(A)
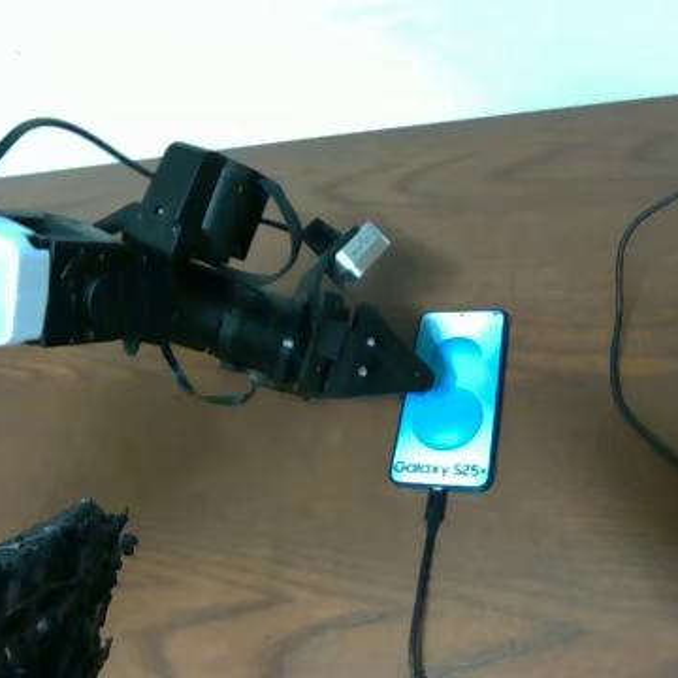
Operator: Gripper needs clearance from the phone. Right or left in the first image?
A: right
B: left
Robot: B: left
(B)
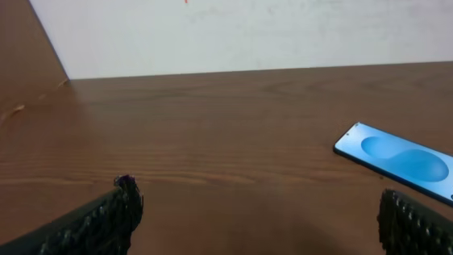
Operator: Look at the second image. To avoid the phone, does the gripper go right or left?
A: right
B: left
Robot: B: left
